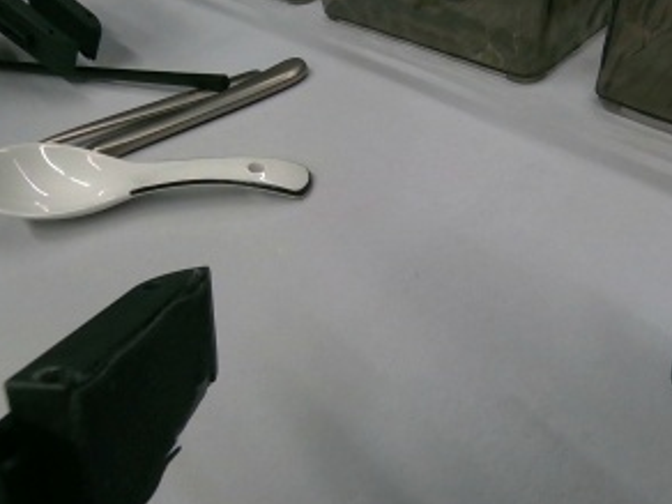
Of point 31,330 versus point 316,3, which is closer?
point 31,330

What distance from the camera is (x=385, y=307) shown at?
0.504ft

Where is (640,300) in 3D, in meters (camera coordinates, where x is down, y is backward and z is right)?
(0.014, -0.135, 0.088)

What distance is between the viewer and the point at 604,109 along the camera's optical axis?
7.53 inches

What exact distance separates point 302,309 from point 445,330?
46mm

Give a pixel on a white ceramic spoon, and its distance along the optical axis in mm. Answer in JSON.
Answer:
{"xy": [67, 180], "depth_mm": 214}

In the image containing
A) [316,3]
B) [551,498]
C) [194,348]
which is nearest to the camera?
[194,348]

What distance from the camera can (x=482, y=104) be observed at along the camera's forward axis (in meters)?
0.21

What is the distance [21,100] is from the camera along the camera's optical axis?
0.30 m

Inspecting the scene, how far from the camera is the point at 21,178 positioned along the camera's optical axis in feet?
0.71

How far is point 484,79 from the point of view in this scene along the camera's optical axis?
222 millimetres

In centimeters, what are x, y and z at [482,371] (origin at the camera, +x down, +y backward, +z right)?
(3.3, -13.2, 4.0)

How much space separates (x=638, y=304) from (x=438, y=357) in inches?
2.34

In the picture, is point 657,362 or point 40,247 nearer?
point 657,362

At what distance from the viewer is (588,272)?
0.475 ft

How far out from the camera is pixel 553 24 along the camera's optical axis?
0.20 metres

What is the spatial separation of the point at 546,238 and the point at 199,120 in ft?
0.55

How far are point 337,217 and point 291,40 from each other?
15.1cm
